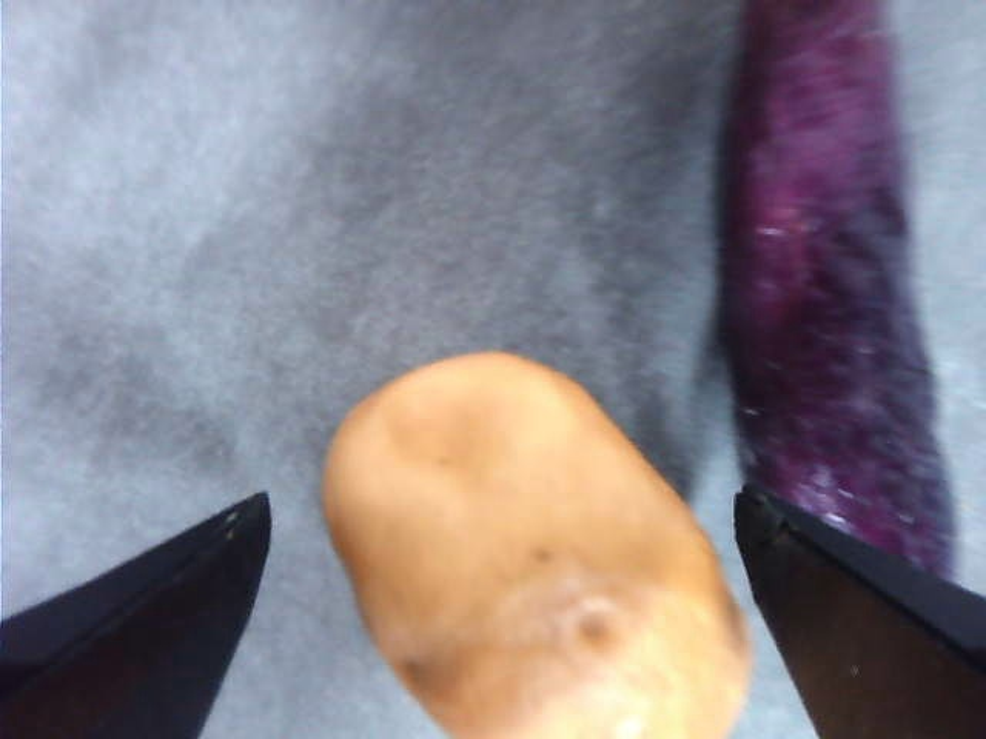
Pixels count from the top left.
Query: What's the left-right separation from the fingertips to the potato near (543,593)? (in centimetres)
Result: Right: 0.6 cm
Query: i need the depth for the potato near (543,593)
(in centimetres)
Result: Roughly 10.7 cm
